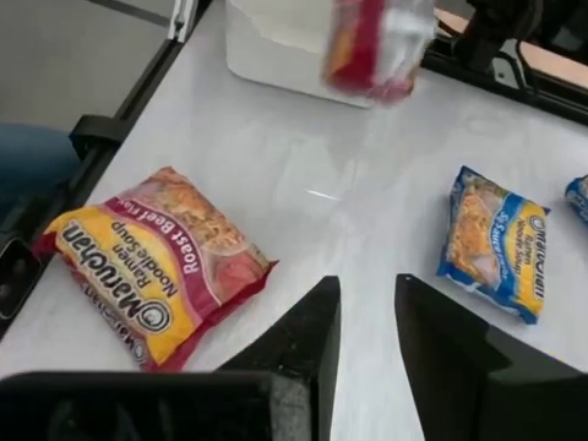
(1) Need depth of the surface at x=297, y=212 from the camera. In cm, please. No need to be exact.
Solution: 36
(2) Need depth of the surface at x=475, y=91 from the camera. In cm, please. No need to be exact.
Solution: 53
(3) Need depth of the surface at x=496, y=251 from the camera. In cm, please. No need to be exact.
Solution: 35
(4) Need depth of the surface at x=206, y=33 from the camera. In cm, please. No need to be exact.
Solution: 46
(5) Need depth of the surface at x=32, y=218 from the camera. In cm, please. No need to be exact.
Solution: 28
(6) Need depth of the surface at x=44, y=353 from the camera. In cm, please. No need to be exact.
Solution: 26
